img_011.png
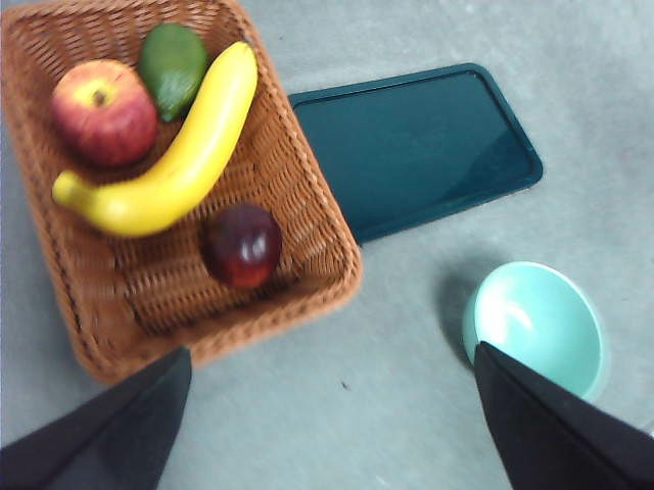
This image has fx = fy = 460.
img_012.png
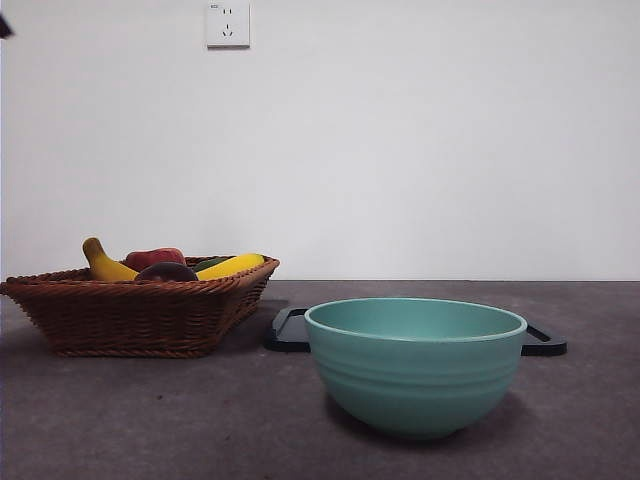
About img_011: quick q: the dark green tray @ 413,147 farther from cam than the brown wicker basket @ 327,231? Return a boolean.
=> true
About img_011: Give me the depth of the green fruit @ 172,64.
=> 36.0 cm
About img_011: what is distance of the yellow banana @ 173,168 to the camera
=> 34.1 cm
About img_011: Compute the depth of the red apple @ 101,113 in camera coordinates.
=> 31.6 cm
